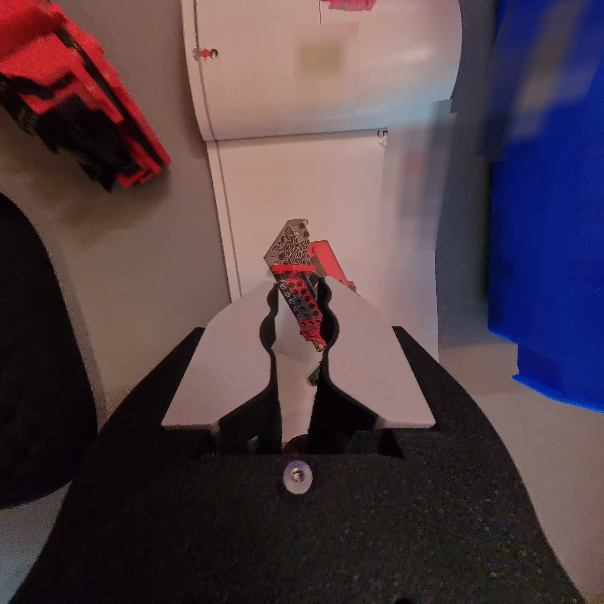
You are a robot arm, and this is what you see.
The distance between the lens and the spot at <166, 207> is 14.3 cm.
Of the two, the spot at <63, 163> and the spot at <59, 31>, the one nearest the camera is the spot at <59, 31>.
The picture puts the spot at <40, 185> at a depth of 13.7 cm.
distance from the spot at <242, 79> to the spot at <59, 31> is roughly 6.7 cm
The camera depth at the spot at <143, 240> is 14.5 cm.
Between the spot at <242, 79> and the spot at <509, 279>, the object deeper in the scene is the spot at <509, 279>.
